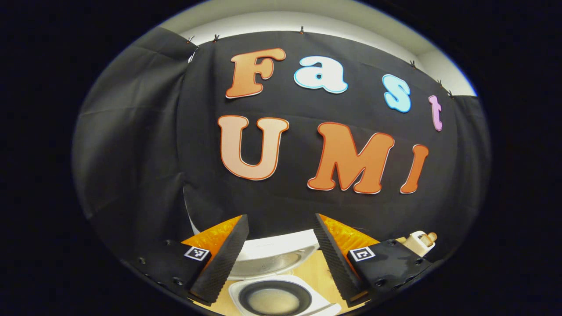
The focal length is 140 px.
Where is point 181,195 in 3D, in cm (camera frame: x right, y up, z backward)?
(-57.7, -23.7, -64.4)

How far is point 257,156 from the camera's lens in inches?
23.11

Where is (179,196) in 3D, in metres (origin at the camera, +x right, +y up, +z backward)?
(-0.580, -0.238, -0.634)

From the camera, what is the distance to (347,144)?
51.3 centimetres

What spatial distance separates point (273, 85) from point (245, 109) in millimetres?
169

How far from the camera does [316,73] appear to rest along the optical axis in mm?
480

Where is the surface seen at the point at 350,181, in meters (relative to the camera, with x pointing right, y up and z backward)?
(0.299, -0.104, -0.542)

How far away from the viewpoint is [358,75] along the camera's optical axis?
45.2cm

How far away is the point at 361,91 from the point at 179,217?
1.208 m

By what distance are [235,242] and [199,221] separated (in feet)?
2.884

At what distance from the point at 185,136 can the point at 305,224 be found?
31.49 inches

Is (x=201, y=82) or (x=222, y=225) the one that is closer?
(x=222, y=225)

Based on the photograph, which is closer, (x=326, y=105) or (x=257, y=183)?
(x=326, y=105)

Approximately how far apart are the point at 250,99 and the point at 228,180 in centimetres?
43.8

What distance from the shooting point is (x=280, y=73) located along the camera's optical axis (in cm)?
50.1

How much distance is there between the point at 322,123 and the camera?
51.7 centimetres

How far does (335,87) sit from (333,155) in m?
0.327

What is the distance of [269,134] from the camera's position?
21.80 inches

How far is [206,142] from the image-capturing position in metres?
0.631

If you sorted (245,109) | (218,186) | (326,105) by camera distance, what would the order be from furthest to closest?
(218,186) > (245,109) > (326,105)

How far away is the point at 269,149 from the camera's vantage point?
0.568 meters

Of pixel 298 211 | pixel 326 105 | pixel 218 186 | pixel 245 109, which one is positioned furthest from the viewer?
pixel 218 186

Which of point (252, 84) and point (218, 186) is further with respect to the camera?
point (218, 186)
